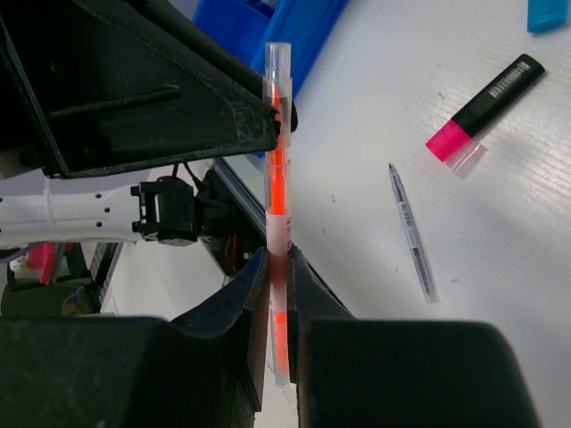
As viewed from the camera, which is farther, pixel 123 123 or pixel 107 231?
pixel 107 231

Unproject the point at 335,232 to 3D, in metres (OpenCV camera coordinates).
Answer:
(0.050, 0.025, 0.416)

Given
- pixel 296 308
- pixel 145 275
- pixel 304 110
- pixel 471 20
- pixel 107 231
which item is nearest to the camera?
pixel 296 308

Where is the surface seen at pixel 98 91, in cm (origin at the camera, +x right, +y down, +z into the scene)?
(-6.9, -4.3, 12.3)

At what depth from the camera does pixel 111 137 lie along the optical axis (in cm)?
13.0

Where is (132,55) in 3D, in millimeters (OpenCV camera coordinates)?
(-54, -52, 116)

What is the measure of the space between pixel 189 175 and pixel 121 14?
0.561 m

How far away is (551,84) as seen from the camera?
276mm

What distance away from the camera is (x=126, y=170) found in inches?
4.97

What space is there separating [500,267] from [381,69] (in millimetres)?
239

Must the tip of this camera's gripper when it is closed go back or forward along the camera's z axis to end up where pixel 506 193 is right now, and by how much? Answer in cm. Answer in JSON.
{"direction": "forward", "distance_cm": 14.5}

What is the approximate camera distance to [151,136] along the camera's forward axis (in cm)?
12.6

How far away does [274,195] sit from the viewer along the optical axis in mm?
118

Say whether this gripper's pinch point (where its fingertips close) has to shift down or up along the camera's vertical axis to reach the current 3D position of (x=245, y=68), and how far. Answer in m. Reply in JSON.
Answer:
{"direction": "up", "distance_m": 0.070}

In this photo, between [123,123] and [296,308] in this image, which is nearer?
[296,308]

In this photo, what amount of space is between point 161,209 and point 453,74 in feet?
1.177

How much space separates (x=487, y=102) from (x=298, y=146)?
0.773 feet

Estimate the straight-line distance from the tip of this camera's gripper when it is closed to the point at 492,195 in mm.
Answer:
236

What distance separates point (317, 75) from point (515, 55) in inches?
9.02

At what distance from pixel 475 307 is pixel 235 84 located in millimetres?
289

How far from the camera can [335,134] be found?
42.7 centimetres

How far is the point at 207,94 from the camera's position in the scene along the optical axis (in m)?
0.115

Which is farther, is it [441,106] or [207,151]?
[441,106]

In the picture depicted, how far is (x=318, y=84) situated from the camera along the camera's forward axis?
1.481ft

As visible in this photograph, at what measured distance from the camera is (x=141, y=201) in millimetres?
432

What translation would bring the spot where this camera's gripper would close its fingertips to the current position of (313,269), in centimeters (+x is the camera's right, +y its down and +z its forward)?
(3.1, 5.3, 28.6)

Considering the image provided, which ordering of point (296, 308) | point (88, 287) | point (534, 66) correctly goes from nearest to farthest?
point (296, 308)
point (534, 66)
point (88, 287)
